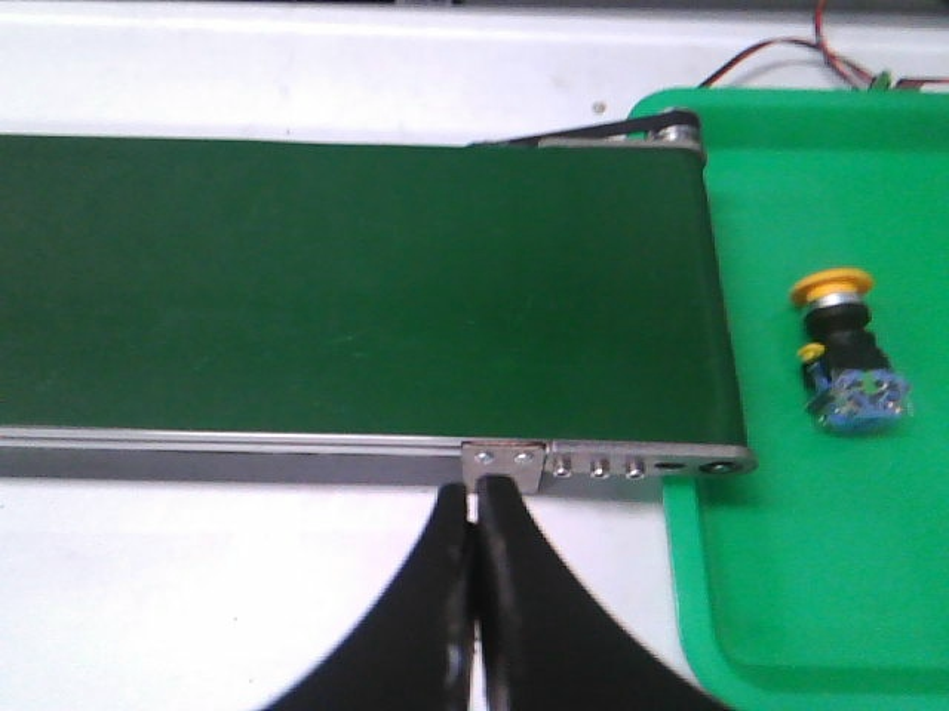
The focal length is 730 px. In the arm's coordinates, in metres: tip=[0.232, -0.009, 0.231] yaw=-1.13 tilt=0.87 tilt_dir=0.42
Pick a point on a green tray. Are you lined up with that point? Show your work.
Green tray: at (811, 559)
Going straight down, the gripper lands at: (479, 671)
Error right in the picture ~ 0.149 m
Error up in the picture ~ 0.044 m
Picture right, in the arm's axes = (cos(yaw), sin(yaw)) = (cos(-1.13), sin(-1.13)) = (0.427, -0.904)
Picture up, in the arm's axes = (-sin(yaw), cos(yaw)) = (0.904, 0.427)
Move = error right * picture right + error up * picture up = 0.149 * (0.427, -0.904) + 0.044 * (0.904, 0.427) = (0.103, -0.116) m
New position = tip + move = (0.232, -0.009) + (0.103, -0.116) = (0.335, -0.125) m
Distance to move = sqrt(0.103**2 + (-0.116)**2) = 0.155 m
Lined up (within 0.02 m)? 0.155 >= 0.02, so no
